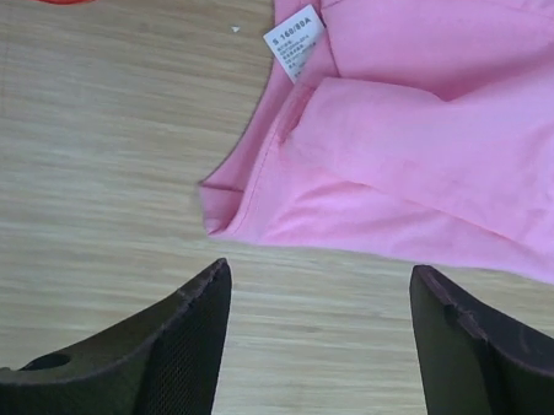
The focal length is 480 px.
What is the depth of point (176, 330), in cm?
9.3
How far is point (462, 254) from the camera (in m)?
0.333
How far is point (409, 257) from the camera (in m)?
0.327
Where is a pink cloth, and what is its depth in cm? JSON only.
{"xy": [507, 104], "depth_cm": 29.5}
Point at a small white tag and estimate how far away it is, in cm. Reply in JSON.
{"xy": [291, 41], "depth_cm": 25.8}
